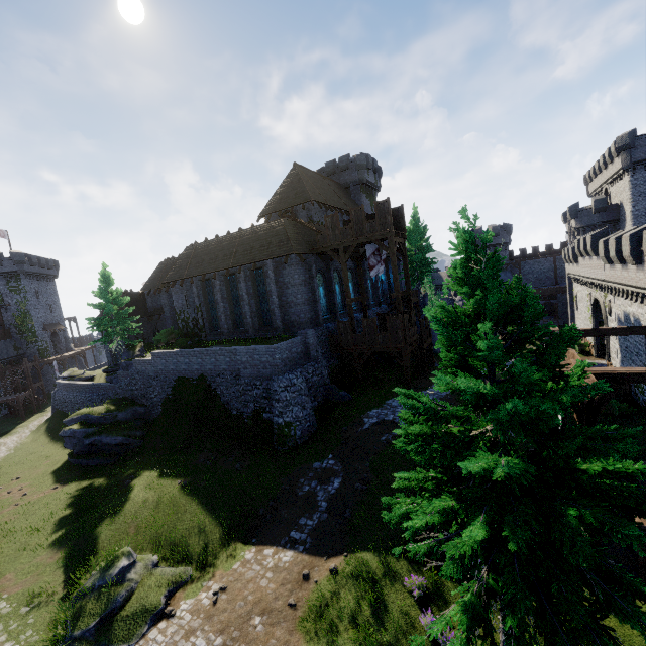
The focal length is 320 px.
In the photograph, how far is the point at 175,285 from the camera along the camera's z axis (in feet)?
103

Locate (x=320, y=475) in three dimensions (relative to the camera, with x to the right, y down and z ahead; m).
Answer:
(-0.13, 7.79, 16.45)

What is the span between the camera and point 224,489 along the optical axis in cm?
1748

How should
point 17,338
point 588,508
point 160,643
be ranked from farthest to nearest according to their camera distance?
point 17,338 → point 160,643 → point 588,508

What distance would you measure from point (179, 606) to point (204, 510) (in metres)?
4.47

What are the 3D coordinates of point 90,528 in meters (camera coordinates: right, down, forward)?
(-12.00, 10.59, 16.66)

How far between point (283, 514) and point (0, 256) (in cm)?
6176

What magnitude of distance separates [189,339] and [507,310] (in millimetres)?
29745

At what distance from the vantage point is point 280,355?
2061 cm

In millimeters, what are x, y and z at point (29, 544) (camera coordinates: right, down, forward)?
(-15504, 11715, 17078)

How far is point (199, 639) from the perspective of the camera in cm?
1072

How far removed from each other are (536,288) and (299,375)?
164 ft

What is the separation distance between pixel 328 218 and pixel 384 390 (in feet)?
43.1

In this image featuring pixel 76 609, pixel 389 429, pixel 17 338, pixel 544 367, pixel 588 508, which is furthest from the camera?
pixel 17 338

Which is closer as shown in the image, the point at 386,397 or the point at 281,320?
the point at 386,397

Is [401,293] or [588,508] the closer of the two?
[588,508]

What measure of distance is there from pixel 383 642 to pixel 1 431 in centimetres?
4734

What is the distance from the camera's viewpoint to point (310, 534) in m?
13.8

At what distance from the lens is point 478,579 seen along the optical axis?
242 inches

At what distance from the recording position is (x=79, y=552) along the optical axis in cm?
1570

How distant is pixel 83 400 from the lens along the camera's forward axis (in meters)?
33.6

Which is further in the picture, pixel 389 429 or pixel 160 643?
pixel 389 429

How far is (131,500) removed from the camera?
1816 cm
